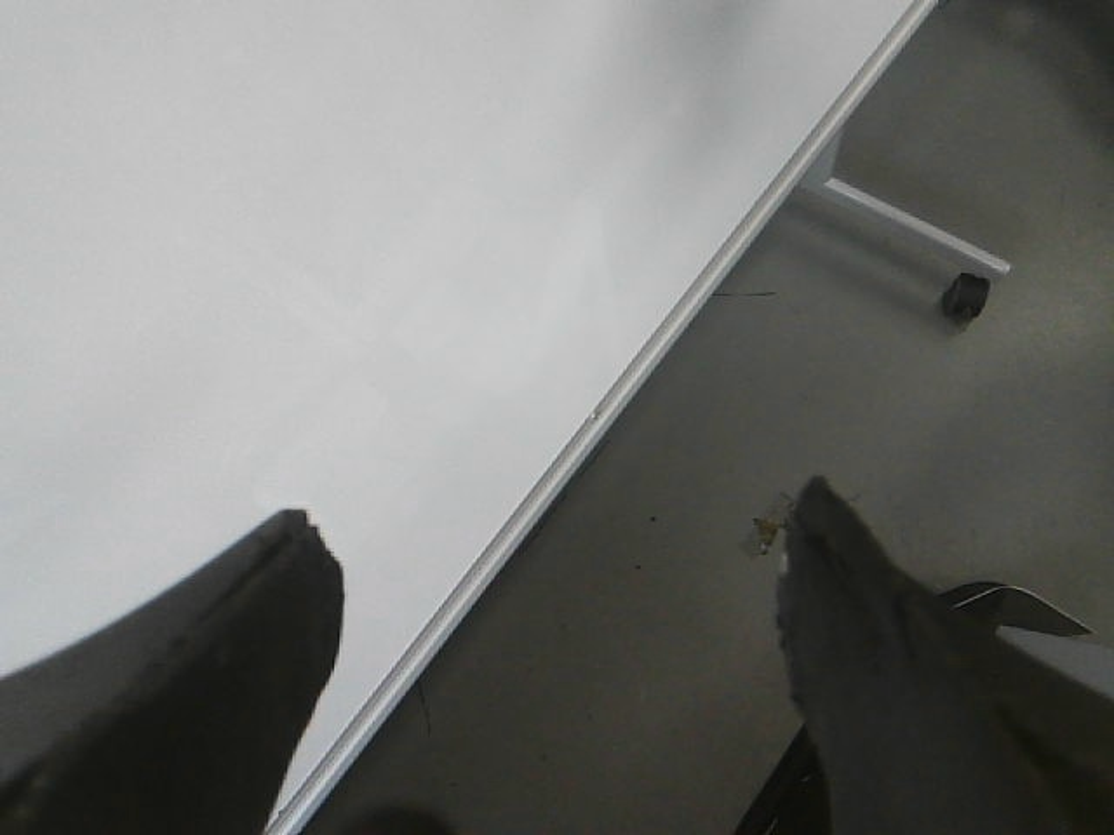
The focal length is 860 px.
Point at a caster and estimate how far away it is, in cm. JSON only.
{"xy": [961, 296], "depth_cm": 112.7}
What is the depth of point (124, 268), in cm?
32.3
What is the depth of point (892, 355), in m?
1.14
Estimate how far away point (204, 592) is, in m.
0.09
